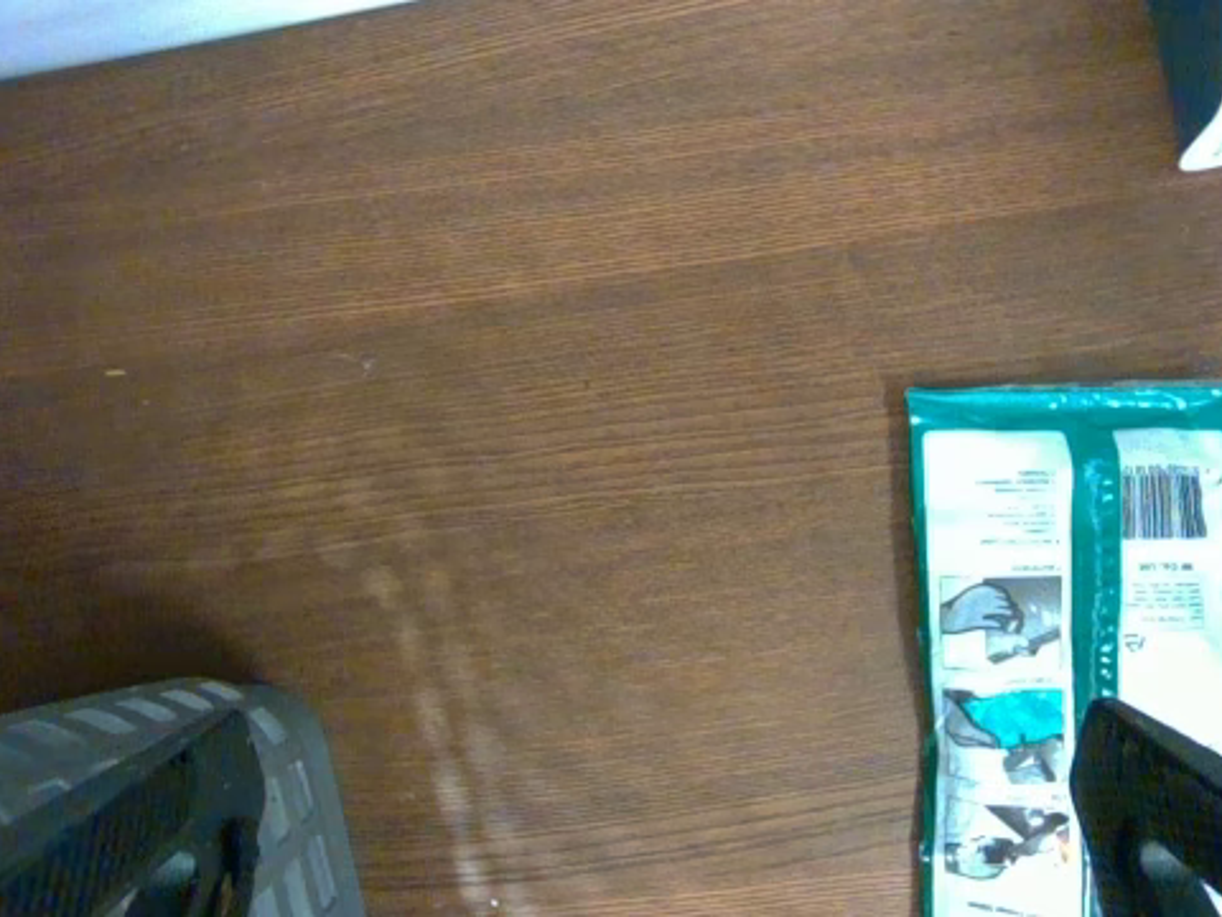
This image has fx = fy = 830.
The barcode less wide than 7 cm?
yes
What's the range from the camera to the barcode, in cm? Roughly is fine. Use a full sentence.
The camera sees the barcode at a depth of 35 cm.
